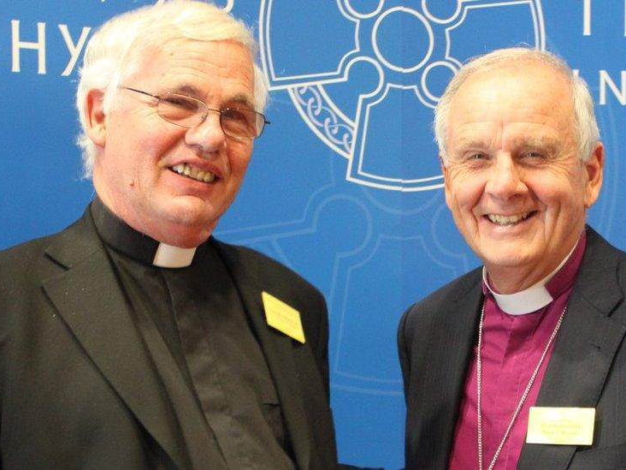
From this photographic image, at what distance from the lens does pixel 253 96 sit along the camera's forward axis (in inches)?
106

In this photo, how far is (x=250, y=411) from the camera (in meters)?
2.59

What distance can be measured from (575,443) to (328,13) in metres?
2.03

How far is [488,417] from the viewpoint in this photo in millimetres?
2834

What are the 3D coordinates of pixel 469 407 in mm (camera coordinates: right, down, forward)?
(467, 512, 2919)

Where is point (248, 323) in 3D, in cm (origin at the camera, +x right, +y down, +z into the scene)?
(-19, 25, 284)

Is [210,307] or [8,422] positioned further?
[210,307]

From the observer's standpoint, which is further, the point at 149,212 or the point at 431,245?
the point at 431,245

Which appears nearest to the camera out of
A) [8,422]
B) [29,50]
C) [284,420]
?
[8,422]

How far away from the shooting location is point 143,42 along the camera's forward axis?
2.55 metres

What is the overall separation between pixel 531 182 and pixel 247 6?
5.01 ft

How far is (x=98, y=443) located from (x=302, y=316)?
0.88 m

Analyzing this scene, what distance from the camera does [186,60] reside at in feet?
8.33

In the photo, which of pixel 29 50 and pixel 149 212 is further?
pixel 29 50

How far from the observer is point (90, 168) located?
275 centimetres

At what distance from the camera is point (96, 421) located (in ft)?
7.58

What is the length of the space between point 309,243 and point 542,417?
1.50m

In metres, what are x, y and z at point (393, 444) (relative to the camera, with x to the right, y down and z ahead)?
(0.33, 0.85, 3.99)

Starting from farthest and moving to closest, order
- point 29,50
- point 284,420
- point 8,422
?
point 29,50
point 284,420
point 8,422

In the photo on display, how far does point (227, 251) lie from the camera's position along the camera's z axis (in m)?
2.97

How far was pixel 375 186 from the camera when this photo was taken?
3.95 meters

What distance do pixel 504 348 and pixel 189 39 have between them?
1.28 meters

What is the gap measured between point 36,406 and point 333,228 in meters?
1.83
